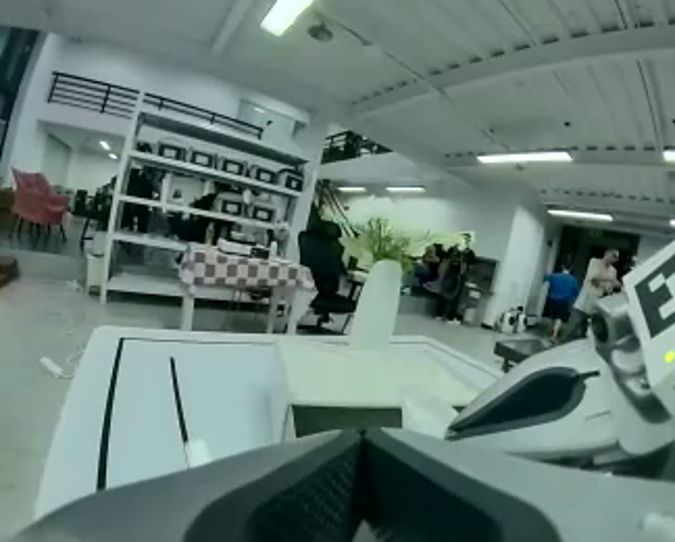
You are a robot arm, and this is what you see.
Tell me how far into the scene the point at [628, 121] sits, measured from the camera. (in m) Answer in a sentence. The distance between the camera and the point at [628, 121] comes out to 2.19m.
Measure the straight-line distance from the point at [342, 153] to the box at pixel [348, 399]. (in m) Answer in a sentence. Measured in 3D, the distance from the point at [342, 153] to the box at pixel [348, 399] is 4.84m.
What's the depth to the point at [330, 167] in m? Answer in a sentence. Measured from the camera, the point at [330, 167] is 4.68m away.
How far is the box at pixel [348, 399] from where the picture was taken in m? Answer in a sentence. In this image, the depth of the box at pixel [348, 399] is roughly 0.29m.
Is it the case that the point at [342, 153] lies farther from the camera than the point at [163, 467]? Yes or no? Yes
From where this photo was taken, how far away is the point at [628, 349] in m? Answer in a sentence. The z-distance from the camera to the point at [628, 349] is 0.12m.
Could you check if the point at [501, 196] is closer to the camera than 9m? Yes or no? Yes
